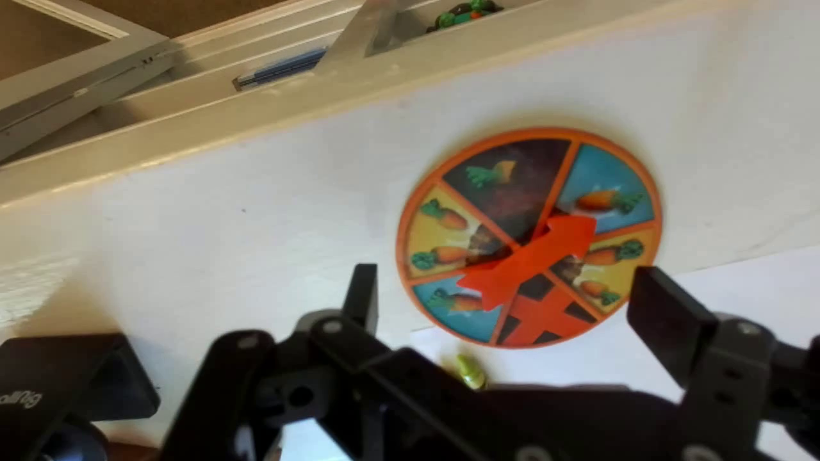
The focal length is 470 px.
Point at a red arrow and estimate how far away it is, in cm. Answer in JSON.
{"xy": [531, 258], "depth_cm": 17.3}
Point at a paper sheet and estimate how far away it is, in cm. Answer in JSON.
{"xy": [769, 294], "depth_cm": 18.9}
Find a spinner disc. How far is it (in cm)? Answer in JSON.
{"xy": [520, 225], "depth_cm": 16.7}
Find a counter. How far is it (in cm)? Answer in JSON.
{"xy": [270, 210], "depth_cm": 16.5}
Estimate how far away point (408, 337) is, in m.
0.200
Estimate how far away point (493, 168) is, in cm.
15.5
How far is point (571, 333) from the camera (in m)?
0.194
